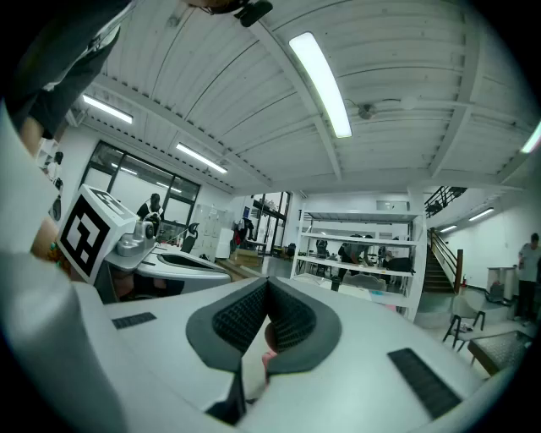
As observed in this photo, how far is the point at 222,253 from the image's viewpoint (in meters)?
4.194

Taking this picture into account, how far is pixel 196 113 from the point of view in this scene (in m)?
1.674

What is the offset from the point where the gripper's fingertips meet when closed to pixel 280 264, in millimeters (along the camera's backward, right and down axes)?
(-4761, 417, 1916)

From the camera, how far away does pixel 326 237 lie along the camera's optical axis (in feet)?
6.532

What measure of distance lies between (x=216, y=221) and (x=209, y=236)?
1.847ft

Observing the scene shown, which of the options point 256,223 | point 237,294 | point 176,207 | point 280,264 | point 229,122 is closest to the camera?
point 237,294

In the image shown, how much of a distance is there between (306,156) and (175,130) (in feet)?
9.349

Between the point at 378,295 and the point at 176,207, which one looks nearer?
the point at 378,295

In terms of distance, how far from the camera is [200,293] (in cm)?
6.9

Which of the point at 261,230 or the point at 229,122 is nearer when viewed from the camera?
the point at 229,122

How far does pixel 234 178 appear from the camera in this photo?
13.420 feet

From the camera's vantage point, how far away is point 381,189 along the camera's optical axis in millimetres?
2366

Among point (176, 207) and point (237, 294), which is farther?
point (176, 207)

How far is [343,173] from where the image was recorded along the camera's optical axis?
8.565ft

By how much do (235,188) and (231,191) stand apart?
9.56 inches

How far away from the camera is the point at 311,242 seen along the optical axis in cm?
279.3

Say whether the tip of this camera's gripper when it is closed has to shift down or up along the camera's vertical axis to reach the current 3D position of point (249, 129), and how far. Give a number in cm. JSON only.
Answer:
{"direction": "up", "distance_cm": 152.6}

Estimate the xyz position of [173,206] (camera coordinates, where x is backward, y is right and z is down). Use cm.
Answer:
(-361.9, -313.8, -25.2)

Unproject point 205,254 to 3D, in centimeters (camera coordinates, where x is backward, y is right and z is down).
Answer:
(-374.0, -203.6, 129.0)

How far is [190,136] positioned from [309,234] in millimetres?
2884

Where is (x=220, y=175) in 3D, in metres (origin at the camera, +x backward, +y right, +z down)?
(-4.077, -1.675, -1.318)

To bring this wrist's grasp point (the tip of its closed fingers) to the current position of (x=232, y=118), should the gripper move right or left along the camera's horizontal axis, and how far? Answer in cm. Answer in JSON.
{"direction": "left", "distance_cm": 59.9}

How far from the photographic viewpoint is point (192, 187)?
4.082 metres

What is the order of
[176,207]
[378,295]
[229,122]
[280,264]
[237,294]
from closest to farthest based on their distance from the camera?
[237,294] < [378,295] < [229,122] < [176,207] < [280,264]

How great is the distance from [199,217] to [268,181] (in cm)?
240.3

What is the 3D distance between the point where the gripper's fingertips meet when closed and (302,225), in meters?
2.226

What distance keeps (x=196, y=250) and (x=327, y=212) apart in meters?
3.714
